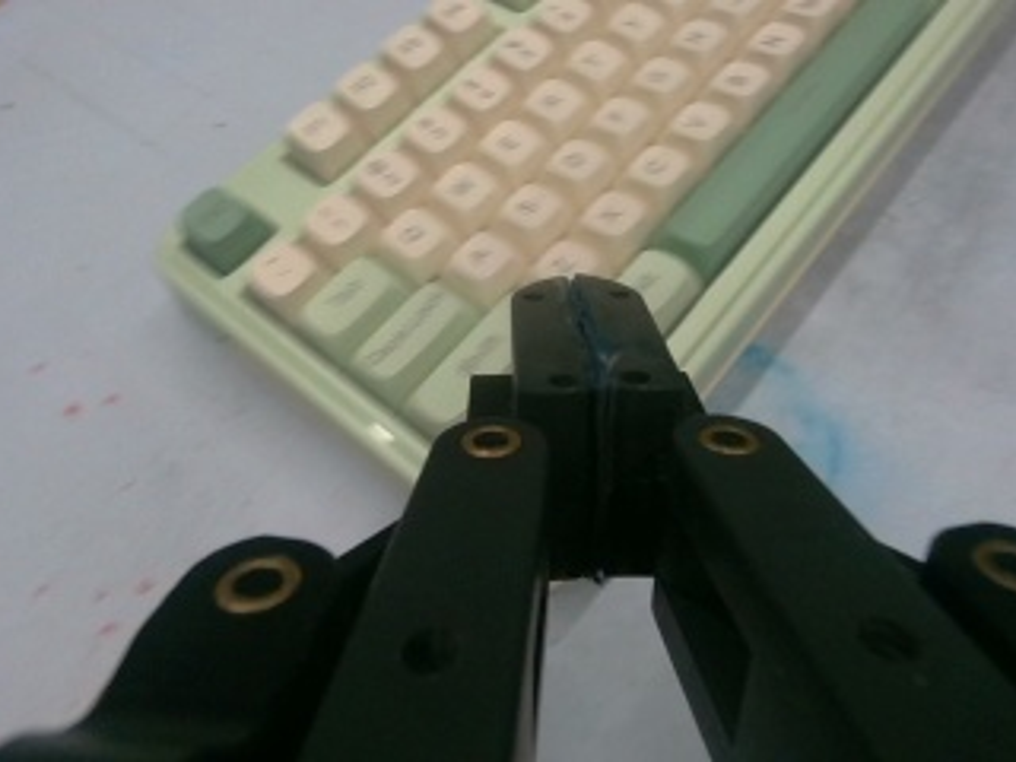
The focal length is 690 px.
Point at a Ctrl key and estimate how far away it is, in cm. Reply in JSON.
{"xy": [223, 230], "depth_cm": 17.7}
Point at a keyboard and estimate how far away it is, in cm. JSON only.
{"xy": [649, 144], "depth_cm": 18.5}
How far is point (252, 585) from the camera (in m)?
0.063
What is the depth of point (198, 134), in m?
0.257
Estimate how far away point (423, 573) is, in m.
0.060
